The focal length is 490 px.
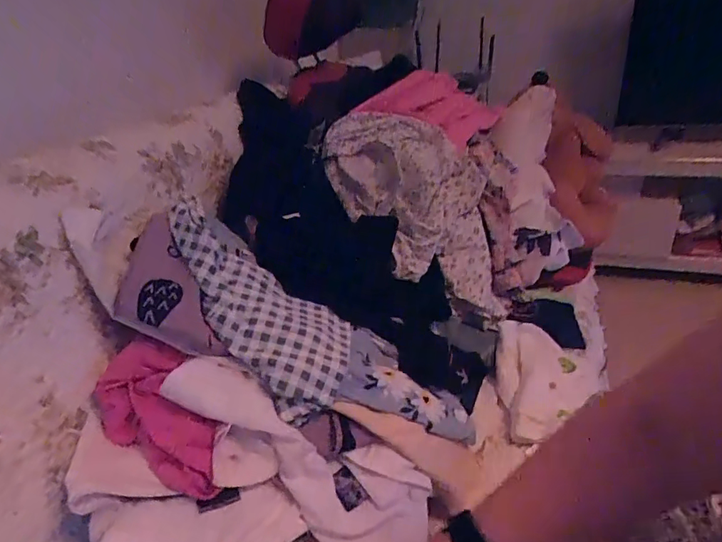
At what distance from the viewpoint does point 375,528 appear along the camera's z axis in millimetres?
514

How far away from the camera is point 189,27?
3.030 feet

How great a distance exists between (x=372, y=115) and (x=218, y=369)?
23.76 inches

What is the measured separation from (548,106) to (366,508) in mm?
988

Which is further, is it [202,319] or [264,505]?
[202,319]

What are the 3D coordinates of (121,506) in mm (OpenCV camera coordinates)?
(-218, 214, 442)

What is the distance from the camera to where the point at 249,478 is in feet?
1.589

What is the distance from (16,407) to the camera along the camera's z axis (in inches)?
18.38

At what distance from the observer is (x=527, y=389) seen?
72.3 centimetres

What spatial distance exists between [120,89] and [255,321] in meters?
0.808

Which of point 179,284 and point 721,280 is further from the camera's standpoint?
point 721,280

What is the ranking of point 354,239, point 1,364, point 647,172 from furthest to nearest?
point 647,172
point 354,239
point 1,364

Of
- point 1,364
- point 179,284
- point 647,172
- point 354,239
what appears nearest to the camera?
point 1,364

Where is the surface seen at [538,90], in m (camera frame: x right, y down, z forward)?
(0.411, -0.416, 1.123)

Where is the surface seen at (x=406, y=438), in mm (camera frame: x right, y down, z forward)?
(52, 191, 552)

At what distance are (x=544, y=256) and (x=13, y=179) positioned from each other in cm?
87.5

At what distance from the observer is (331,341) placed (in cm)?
58.2

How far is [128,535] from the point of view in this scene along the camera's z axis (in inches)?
16.94

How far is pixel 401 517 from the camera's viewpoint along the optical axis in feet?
1.726

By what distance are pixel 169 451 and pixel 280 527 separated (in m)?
0.133

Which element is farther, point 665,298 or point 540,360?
point 665,298

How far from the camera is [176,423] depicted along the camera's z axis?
0.496 m

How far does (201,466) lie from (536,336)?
0.606m
